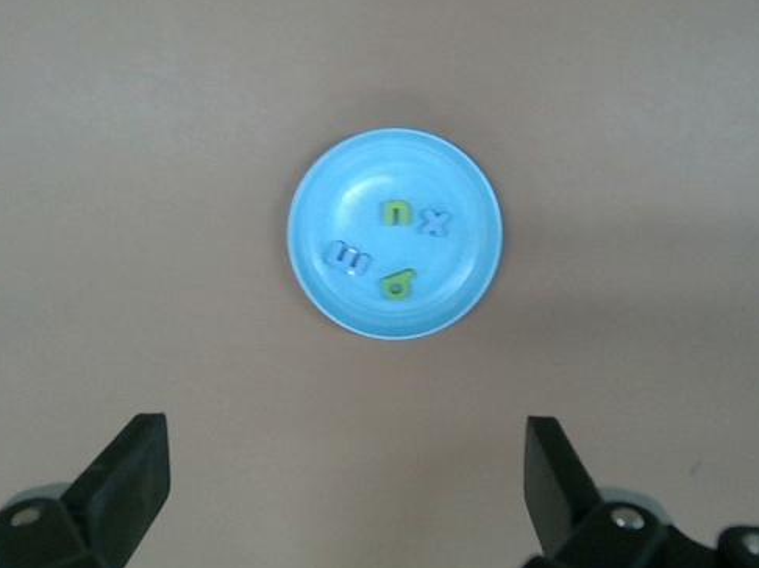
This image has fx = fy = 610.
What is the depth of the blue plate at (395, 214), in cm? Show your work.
Physical span ≈ 20.1 cm
Opposite edges: (288, 234), (502, 234)
Span in the image = 502 - 288 = 214 px
Distance = focal length * physical span / span in the image = 610 * 20.1 / 214 = 57.3 cm
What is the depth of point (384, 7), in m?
0.573
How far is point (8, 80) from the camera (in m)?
0.568
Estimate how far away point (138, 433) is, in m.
0.135
